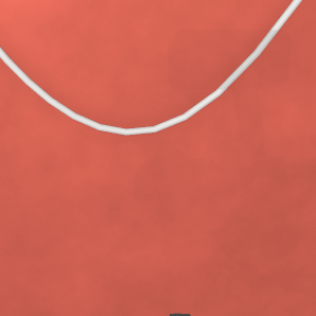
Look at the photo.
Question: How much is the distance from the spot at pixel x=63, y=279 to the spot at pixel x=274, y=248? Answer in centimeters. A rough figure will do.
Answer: 20cm

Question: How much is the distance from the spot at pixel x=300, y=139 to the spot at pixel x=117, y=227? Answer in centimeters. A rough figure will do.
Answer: 18cm

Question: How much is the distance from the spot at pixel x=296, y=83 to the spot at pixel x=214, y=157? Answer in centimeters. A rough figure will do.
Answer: 9cm

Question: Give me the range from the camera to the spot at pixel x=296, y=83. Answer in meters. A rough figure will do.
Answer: 0.38m

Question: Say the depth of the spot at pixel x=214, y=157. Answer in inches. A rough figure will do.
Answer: 16in

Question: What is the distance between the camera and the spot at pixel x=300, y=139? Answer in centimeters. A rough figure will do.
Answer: 40cm

